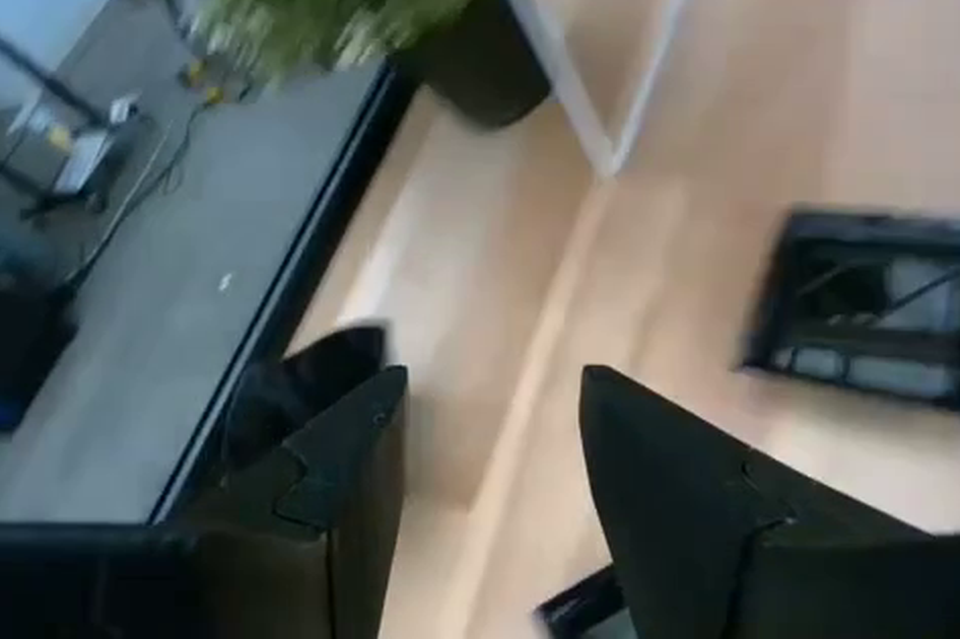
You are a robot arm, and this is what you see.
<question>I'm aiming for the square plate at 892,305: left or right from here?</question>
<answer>Easy: right.</answer>
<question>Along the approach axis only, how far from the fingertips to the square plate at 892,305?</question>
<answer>It's 9.1cm.</answer>
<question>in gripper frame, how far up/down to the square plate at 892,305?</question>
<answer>Go 2.1cm down.</answer>
